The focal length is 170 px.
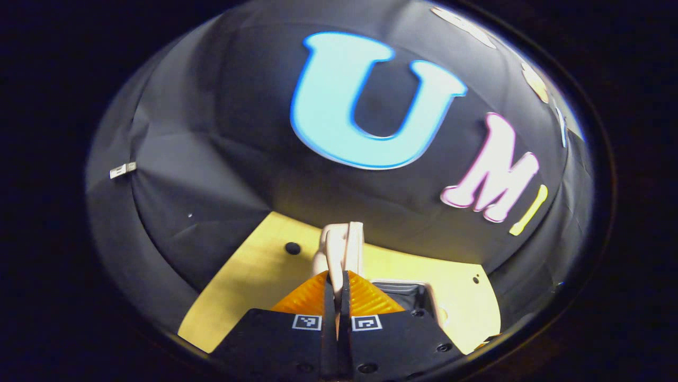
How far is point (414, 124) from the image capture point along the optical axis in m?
0.293

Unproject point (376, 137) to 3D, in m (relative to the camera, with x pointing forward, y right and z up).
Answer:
(0.320, 0.078, 0.132)

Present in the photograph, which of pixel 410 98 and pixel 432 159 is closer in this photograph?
pixel 410 98

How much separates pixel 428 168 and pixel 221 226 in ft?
2.238

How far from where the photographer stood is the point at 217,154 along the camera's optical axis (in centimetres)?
39.0

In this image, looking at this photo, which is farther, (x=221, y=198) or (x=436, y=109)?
(x=221, y=198)

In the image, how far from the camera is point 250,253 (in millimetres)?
444

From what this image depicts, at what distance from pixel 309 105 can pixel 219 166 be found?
338mm

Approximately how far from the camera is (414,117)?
0.930ft

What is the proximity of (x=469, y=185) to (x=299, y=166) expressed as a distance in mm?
456

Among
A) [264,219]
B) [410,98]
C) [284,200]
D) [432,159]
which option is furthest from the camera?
[264,219]

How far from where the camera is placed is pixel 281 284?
15.43 inches

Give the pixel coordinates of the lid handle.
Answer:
[341,249]

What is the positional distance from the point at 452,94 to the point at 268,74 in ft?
1.273

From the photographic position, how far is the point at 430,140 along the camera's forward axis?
1.011 feet

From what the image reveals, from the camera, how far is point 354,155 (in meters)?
0.351

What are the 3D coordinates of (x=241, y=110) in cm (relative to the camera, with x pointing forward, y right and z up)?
(30.5, -22.6, 22.5)

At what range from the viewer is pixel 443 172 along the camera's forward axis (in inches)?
13.87
